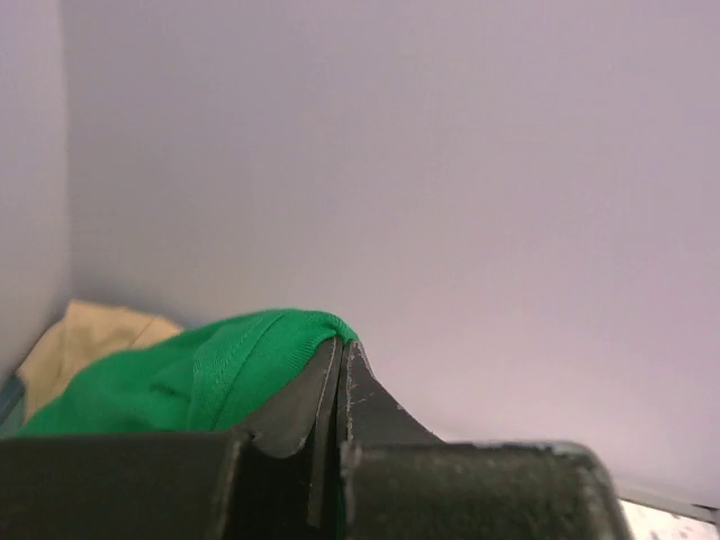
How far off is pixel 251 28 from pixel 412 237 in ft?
0.740

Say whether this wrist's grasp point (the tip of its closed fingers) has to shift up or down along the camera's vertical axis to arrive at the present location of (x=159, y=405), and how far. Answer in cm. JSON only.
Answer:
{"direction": "down", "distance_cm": 1.8}

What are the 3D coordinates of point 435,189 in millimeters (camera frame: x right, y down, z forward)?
(62, -76, 395)

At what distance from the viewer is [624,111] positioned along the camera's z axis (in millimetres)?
337

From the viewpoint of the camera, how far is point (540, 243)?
1.398 feet

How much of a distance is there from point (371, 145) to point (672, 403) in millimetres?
552

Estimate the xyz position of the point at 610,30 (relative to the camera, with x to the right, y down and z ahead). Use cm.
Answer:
(16.9, -16.9, 30.2)

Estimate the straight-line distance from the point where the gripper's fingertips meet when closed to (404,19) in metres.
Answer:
0.260

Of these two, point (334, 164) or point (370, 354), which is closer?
point (334, 164)

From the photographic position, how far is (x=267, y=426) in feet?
0.251

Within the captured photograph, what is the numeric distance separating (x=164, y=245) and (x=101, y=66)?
0.185 metres

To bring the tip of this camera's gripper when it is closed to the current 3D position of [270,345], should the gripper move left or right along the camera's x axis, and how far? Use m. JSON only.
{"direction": "left", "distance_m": 0.022}

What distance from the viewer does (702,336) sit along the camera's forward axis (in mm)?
500

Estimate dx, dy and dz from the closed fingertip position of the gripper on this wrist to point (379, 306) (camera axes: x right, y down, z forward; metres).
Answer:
(0.022, 0.013, 0.357)

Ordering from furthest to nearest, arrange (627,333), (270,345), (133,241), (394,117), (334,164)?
(627,333)
(133,241)
(334,164)
(394,117)
(270,345)

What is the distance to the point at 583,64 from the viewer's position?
0.317 meters

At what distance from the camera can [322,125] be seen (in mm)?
363

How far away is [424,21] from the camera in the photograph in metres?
0.307

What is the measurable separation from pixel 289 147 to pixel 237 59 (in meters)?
0.078

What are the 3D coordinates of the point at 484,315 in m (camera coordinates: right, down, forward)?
(0.134, 0.048, 0.501)

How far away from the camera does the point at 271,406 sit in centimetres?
8.7

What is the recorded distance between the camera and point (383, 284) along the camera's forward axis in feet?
1.574

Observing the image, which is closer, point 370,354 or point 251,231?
point 251,231

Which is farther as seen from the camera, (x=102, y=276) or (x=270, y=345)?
(x=102, y=276)

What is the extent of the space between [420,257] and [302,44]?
8.79 inches

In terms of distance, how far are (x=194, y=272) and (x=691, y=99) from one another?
49.0 cm

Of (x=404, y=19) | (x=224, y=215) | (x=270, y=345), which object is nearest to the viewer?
(x=270, y=345)
